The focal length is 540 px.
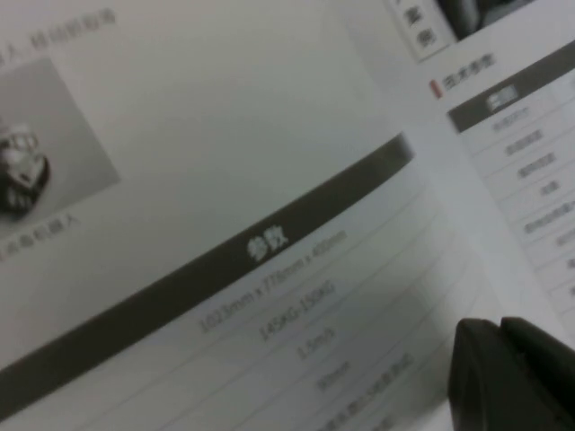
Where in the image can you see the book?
(270,252)

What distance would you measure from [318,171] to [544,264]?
3.25 inches

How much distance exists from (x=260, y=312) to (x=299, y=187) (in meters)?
0.038

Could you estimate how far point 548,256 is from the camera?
0.585ft

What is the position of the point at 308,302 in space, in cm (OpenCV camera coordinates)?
(0.7, 2.2, 14.7)

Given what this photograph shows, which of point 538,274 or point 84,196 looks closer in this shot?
point 84,196

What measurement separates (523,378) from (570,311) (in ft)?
0.359

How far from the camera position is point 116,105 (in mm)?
137

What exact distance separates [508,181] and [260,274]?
0.089m

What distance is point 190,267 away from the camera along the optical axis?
0.142 m

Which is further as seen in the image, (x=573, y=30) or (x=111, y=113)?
(x=573, y=30)

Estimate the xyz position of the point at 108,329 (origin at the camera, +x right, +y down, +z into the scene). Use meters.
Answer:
(-0.043, 0.026, 0.134)

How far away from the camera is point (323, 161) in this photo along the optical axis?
6.33 inches

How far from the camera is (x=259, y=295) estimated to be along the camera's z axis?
14.4cm

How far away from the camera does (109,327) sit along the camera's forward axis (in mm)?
134

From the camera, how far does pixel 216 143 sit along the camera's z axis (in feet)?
0.489

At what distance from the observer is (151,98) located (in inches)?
5.63
